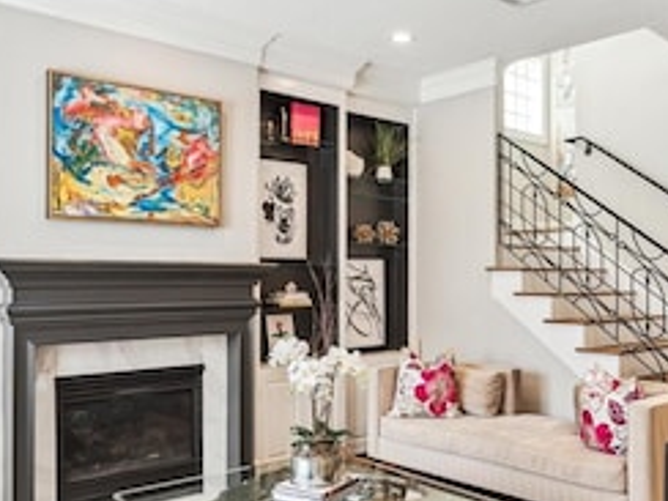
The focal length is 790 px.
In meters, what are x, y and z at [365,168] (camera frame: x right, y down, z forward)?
(0.23, -0.58, 5.77)

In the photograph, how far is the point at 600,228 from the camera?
6.11 m

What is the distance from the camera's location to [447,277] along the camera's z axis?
5722mm

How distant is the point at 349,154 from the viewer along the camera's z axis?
5.64m

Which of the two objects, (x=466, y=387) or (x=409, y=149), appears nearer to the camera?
(x=466, y=387)

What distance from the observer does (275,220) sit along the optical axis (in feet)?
17.1

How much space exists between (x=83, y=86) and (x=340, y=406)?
2.71 metres

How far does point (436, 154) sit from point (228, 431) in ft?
8.35

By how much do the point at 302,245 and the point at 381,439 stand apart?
1397mm

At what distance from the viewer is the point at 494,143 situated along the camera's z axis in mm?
5454

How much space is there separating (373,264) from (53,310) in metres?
2.50

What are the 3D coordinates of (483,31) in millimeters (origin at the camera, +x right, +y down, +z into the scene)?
(893, -1291, 4759)

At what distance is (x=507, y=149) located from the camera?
6316 millimetres

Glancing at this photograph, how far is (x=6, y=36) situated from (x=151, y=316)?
1.55m

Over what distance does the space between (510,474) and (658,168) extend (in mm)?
2834

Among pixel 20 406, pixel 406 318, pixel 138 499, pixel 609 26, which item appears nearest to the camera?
pixel 138 499

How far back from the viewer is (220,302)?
180 inches

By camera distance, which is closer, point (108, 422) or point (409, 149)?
point (108, 422)

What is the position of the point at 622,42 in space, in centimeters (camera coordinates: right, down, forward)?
(225, -160, 618)

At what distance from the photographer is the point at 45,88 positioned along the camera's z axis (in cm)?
403

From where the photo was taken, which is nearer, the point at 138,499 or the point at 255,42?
the point at 138,499

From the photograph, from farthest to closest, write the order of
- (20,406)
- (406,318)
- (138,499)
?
(406,318) > (20,406) > (138,499)

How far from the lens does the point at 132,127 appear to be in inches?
170
